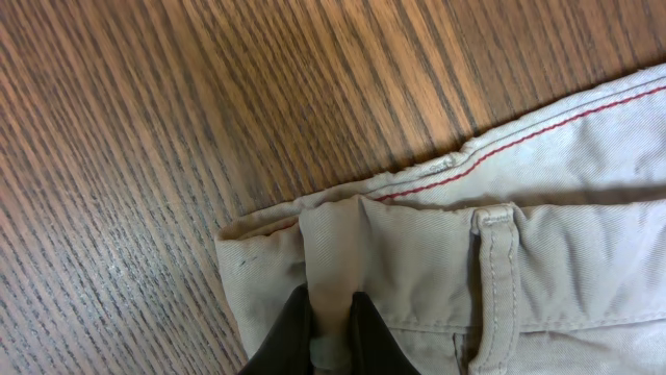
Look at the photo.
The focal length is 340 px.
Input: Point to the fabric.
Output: (333,250)
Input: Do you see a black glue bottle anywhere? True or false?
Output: false
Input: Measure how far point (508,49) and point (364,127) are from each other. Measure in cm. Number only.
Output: 5.1
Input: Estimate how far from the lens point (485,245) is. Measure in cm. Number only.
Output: 10.4
